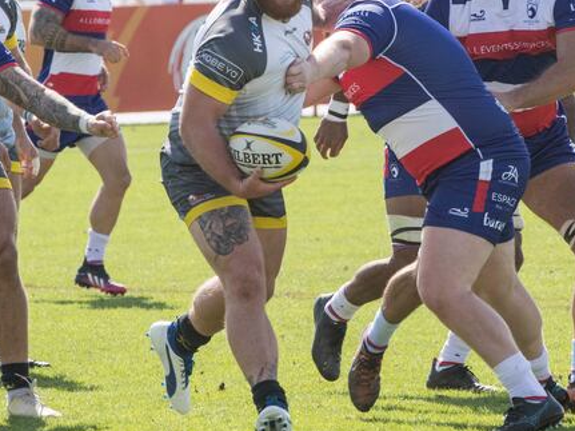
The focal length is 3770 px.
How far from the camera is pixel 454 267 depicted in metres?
13.7

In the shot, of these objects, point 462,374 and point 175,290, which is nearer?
point 462,374

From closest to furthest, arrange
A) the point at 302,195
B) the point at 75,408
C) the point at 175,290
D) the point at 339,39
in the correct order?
1. the point at 339,39
2. the point at 75,408
3. the point at 175,290
4. the point at 302,195

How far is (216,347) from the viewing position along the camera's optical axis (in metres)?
19.0

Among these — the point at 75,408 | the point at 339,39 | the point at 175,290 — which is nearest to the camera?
the point at 339,39

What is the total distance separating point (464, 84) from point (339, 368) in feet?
9.29

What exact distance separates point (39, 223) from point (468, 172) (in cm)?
1707

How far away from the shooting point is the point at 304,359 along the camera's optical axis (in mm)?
18015

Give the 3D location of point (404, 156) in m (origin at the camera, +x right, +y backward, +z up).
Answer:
(0.45, -14.32, 0.22)

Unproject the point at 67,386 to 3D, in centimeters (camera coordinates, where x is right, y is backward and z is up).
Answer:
(-100, -1710, -77)

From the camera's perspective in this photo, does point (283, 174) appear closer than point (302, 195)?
Yes

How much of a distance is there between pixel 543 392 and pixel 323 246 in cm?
1251

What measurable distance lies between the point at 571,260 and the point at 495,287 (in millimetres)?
9198

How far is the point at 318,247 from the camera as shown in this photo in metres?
26.2

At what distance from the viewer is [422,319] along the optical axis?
801 inches

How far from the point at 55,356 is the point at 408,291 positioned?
3787 mm

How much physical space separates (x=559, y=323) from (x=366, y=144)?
24.4 metres

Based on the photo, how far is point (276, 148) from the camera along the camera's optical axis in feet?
44.6

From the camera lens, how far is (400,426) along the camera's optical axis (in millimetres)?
14780

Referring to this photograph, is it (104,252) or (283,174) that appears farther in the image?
(104,252)

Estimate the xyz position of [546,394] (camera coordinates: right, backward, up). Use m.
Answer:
(0.96, -13.95, -0.66)

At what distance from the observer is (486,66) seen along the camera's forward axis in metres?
15.9

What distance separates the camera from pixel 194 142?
44.3ft
